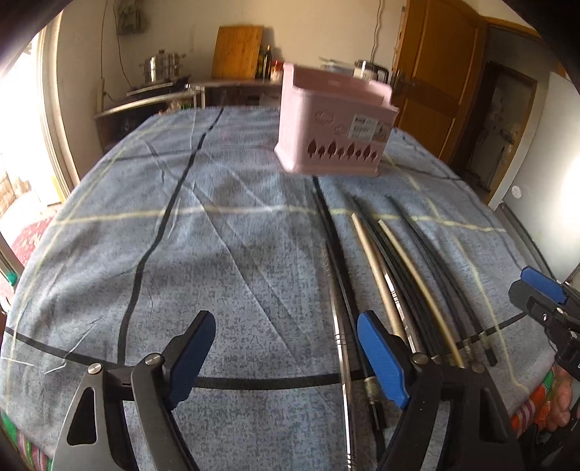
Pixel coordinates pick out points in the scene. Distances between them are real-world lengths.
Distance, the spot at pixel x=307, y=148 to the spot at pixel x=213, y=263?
Estimated: 182 millimeters.
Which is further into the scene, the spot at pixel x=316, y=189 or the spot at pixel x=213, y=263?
That's the spot at pixel x=316, y=189.
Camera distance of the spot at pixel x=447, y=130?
It's 1221 millimeters away.
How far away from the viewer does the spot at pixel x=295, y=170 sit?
Roughly 275 millimeters from the viewpoint.
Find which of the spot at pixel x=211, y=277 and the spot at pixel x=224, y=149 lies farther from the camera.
The spot at pixel x=224, y=149, it's more distant.
